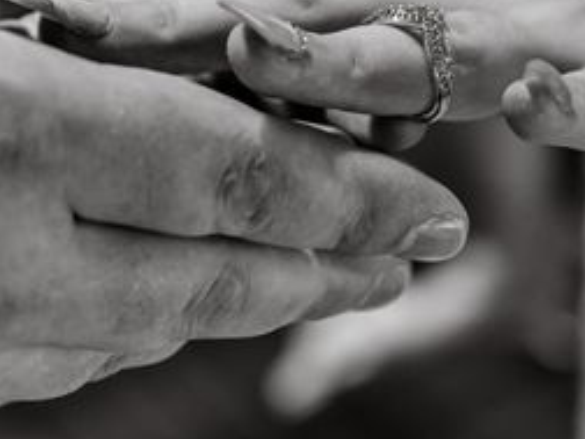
Give me the longest visible dimension of the wedding ring. Tell me briefly.
Answer:
Measured end to end, the wedding ring is approximately 2.0 cm.
Depth reading at the wedding ring? Tell me briefly.
Answer:
In this image, the depth of the wedding ring is roughly 45.0 cm.
